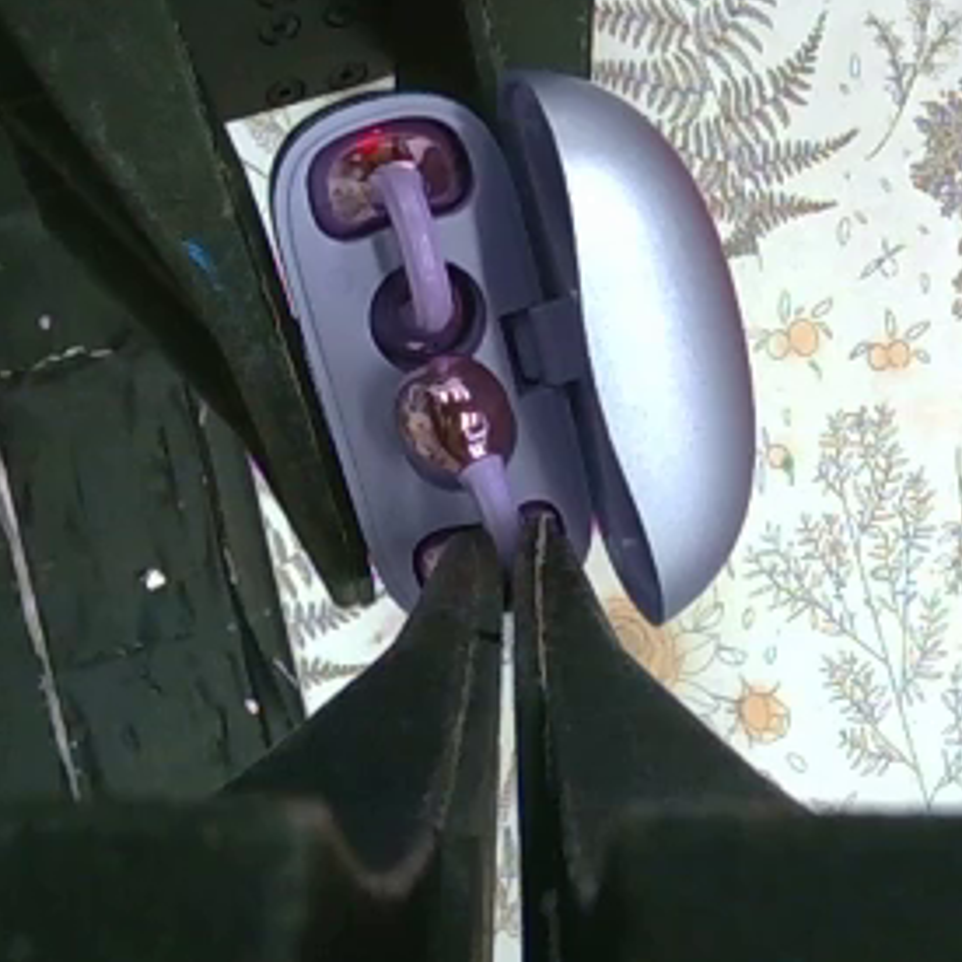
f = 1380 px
the lid seen at [645, 344] len	57 mm
the lavender charging case seen at [575, 222] depth estimate	136 mm
